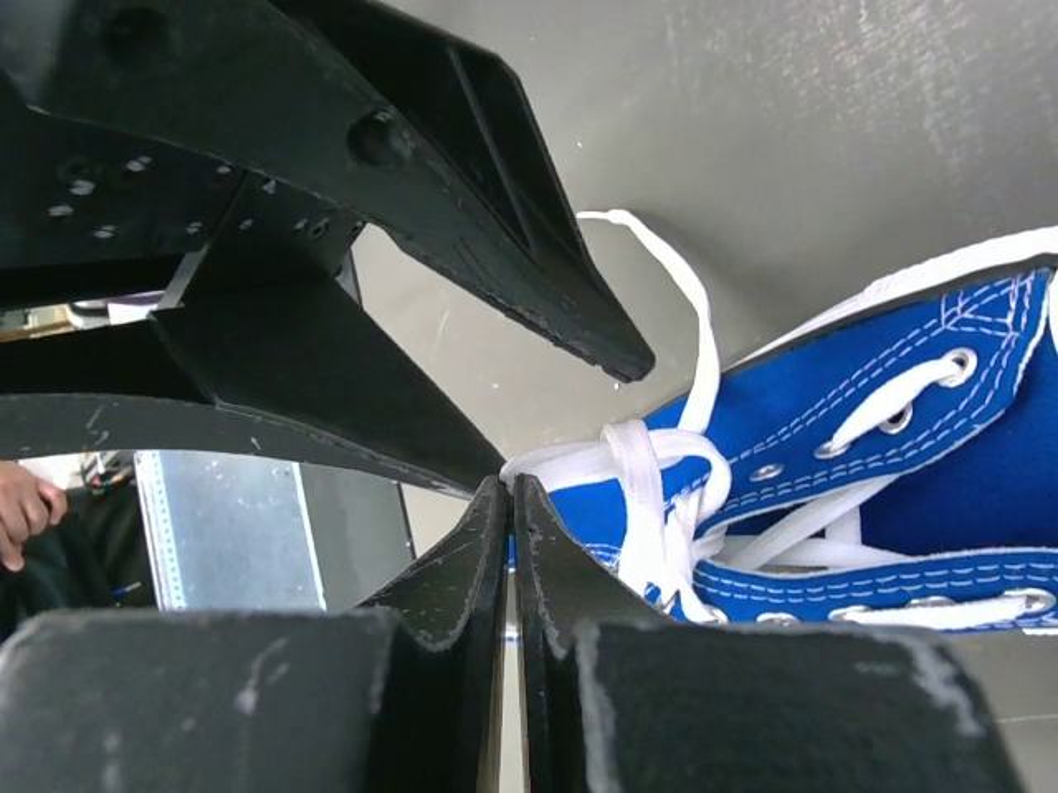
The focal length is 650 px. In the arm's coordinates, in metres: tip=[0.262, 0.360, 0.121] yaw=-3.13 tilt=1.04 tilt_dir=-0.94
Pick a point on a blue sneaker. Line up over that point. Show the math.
Blue sneaker: pixel (857, 478)
Spot straight below the gripper: (729, 440)
Gap right in the image: about 0.057 m
Gap up in the image: about 0.002 m
Image right, in the arm's axes = (cos(yaw), sin(yaw)) = (cos(-3.13), sin(-3.13)) = (-1.000, -0.012)
Image up, in the arm's axes = (-sin(yaw), cos(yaw)) = (0.012, -1.000)
Move = gap right * image right + gap up * image up = 0.057 * (-1.000, -0.012) + 0.002 * (0.012, -1.000) = (-0.057, -0.003) m
Goal = tip + move = (0.262, 0.360) + (-0.057, -0.003) = (0.205, 0.357) m
Distance to move = sqrt((-0.057)^2 + (-0.003)^2) = 0.057 m
Lined up already (within 0.02 m)? 0.057 >= 0.02, so no
